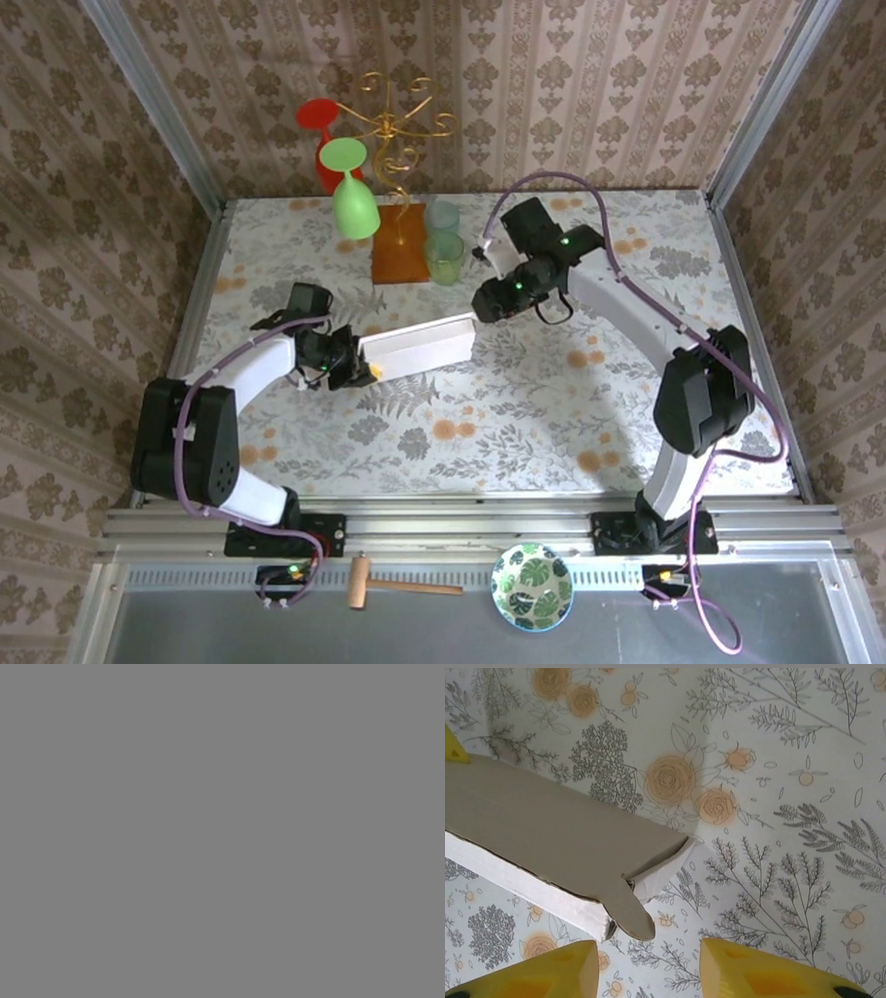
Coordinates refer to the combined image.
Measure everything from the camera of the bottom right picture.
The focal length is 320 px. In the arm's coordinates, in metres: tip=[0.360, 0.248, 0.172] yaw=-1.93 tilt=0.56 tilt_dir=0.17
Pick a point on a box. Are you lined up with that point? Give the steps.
Box: pixel (527, 828)
Going straight down, the gripper lands at: (710, 886)
Offset right in the image ≈ -0.068 m
Offset up in the image ≈ 0.041 m
Image right, in the arm's axes = (cos(yaw), sin(yaw)) = (cos(-1.93), sin(-1.93)) = (-0.352, -0.936)
Image up, in the arm's axes = (-sin(yaw), cos(yaw)) = (0.936, -0.352)
Move = offset right × image right + offset up × image up = -0.068 × (-0.352, -0.936) + 0.041 × (0.936, -0.352) = (0.062, 0.049) m
New position = tip + move = (0.360, 0.248) + (0.062, 0.049) = (0.422, 0.297) m
Length of the move = √(0.062² + 0.049²) = 0.079 m
Lined up (within 0.02 m)? 0.079 ≥ 0.02, so no
